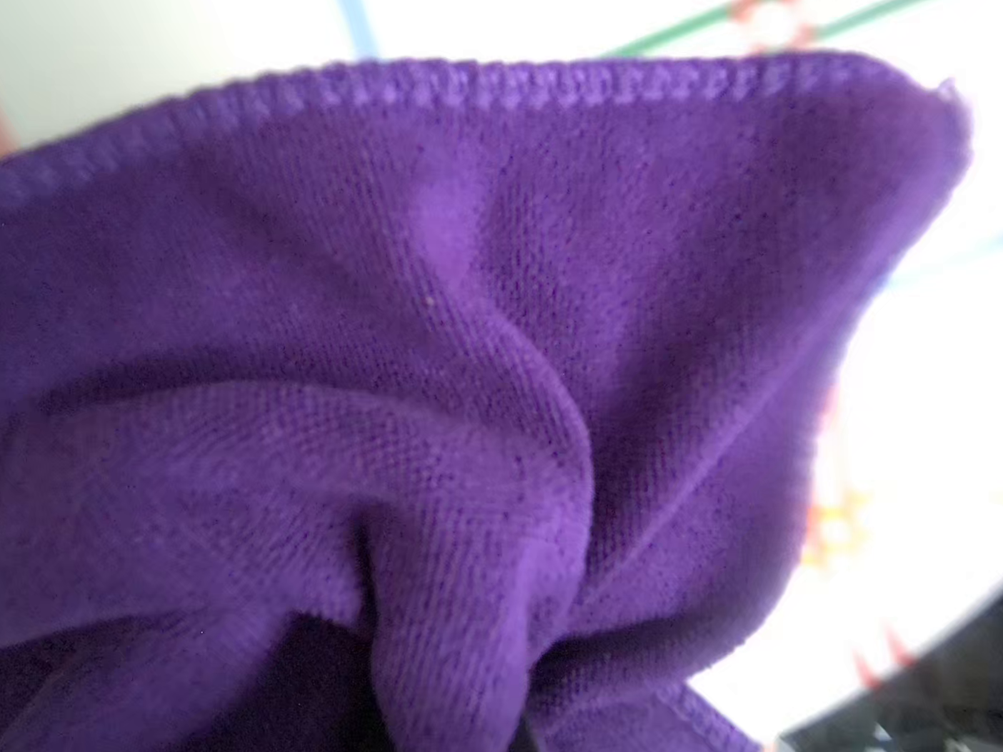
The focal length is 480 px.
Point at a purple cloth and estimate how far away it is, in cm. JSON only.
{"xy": [371, 326], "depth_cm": 6.5}
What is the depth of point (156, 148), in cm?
6.1
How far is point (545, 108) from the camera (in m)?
0.066
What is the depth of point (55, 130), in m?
0.063
